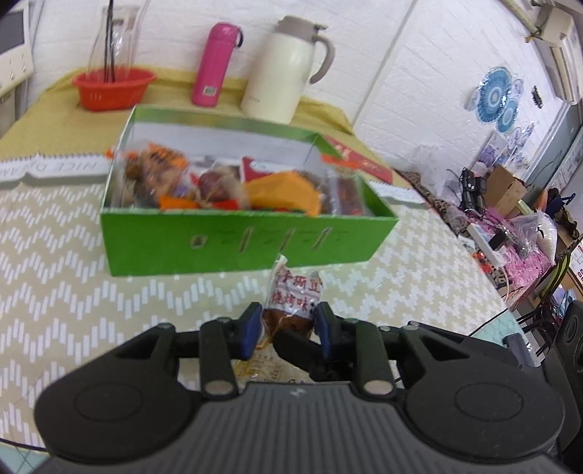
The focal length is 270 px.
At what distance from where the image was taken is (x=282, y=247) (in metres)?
0.234

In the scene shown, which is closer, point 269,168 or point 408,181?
point 269,168

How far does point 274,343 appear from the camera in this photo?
140mm

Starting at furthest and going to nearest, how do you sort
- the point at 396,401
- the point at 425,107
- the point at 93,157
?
the point at 425,107
the point at 93,157
the point at 396,401

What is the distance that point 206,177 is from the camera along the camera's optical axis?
0.201 m

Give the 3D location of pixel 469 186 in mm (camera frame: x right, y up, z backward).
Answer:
(715, 237, -976)

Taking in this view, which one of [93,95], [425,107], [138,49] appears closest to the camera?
[93,95]

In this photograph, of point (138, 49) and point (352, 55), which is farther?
point (352, 55)

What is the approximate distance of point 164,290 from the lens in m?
0.195

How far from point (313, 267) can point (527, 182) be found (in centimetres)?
242.1

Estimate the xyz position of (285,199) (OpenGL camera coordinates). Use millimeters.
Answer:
(-12, 35, -218)

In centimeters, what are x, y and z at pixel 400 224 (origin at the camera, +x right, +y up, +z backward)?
(16.7, 3.1, -43.2)

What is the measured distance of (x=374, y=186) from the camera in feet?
1.656

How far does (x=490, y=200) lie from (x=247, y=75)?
1.386m

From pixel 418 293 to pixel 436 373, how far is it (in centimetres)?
27.8

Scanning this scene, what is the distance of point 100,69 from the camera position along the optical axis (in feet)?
1.069

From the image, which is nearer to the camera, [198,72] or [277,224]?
[277,224]

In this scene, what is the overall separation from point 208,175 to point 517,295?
1.223 metres

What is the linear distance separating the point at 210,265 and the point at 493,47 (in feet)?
4.247

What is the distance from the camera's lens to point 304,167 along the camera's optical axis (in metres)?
0.435

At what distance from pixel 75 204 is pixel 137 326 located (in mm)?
160

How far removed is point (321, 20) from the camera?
520mm

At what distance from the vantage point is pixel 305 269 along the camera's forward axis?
0.273 m
